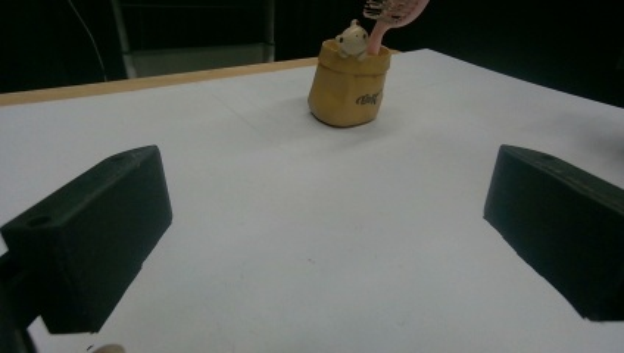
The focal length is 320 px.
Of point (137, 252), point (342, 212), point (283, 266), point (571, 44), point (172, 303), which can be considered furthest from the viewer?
point (571, 44)

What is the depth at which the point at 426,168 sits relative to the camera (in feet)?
0.99

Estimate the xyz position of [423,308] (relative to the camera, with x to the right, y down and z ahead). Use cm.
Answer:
(6.2, 7.4, 17.9)

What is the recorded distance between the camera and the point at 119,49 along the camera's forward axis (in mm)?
1431

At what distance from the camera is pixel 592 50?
37.84 inches

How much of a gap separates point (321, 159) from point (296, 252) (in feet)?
0.38

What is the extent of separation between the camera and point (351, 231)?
0.732 ft

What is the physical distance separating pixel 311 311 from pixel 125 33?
164.5 cm

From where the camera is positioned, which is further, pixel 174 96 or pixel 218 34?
pixel 218 34

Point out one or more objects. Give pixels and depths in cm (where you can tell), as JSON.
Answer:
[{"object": "pouch", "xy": [349, 91], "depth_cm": 32.9}, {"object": "brush handle", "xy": [383, 30]}]

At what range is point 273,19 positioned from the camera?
173.7cm

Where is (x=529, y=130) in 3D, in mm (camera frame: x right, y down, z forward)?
(277, -60, 405)

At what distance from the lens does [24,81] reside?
1.28m

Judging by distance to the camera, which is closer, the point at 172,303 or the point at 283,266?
the point at 172,303

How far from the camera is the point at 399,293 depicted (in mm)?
185

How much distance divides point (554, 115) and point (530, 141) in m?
0.13

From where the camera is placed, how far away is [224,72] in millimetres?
516

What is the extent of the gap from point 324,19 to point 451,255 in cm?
251.2
